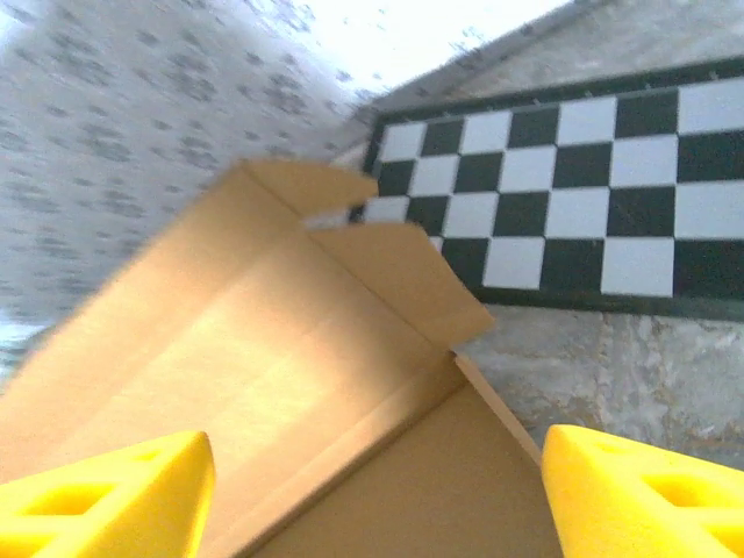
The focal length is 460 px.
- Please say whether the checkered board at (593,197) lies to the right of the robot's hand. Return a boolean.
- True
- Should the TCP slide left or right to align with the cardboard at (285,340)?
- It's left for the cardboard at (285,340).
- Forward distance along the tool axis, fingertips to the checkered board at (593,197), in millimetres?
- 245 mm more.
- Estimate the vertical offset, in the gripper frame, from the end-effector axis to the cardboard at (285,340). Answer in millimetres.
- Move 60 mm down.
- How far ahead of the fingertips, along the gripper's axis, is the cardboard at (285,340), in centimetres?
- Roughly 13.6 cm.
